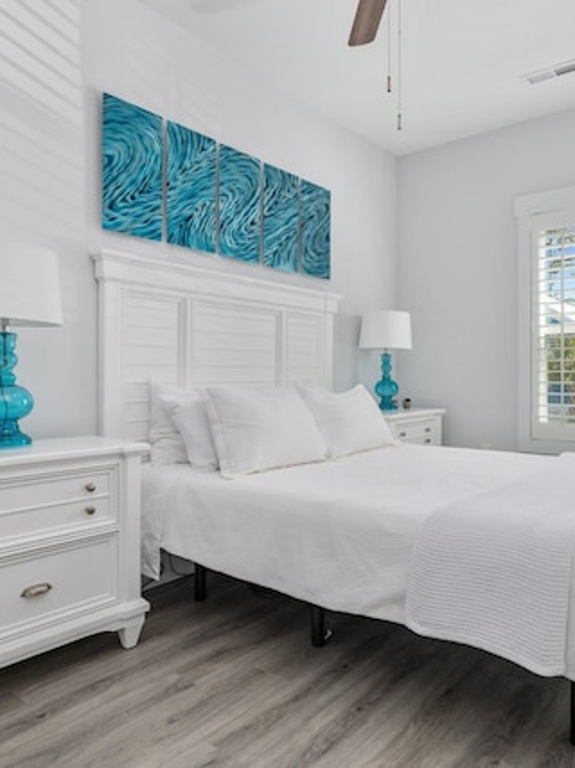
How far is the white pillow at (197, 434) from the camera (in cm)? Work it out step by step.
Opposite edges: (185, 397), (207, 471)
True size: about 35.6 cm
Apparent size = sqrt((207 - 185)^2 + (471 - 397)^2) = 77 px
Focal length: about 590 px
Depth = focal length * true size / apparent size = 590 * 35.6 / 77 = 272.8 cm
